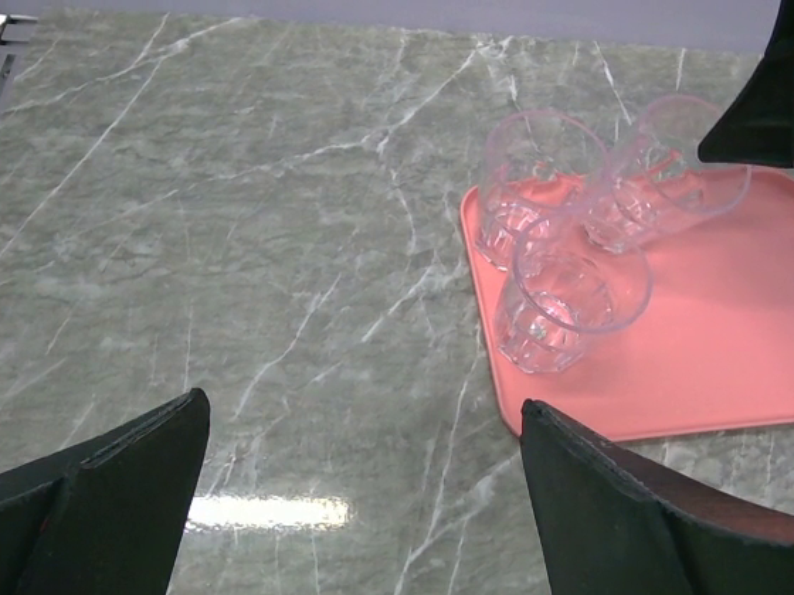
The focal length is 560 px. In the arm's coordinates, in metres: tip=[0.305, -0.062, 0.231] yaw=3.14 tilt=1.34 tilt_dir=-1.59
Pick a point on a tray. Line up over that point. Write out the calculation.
Tray: pixel (735, 343)
Spot straight below the gripper: (345, 528)
Gap right in the picture ≈ 0.286 m
Gap up in the picture ≈ 0.137 m
Picture right, in the arm's axes = (cos(yaw), sin(yaw)) = (cos(3.14), sin(3.14)) = (-1.000, 0.002)
Picture up, in the arm's axes = (-sin(yaw), cos(yaw)) = (-0.002, -1.000)
Move = gap right × picture right + gap up × picture up = 0.286 × (-1.000, 0.002) + 0.137 × (-0.002, -1.000) = (-0.286, -0.136) m
New position = tip + move = (0.305, -0.062) + (-0.286, -0.136) = (0.019, -0.198) m
Distance to move = √((-0.286)² + (-0.136)²) = 0.317 m
Lined up before the move (within 0.02 m)? 0.317 ≥ 0.02, so no
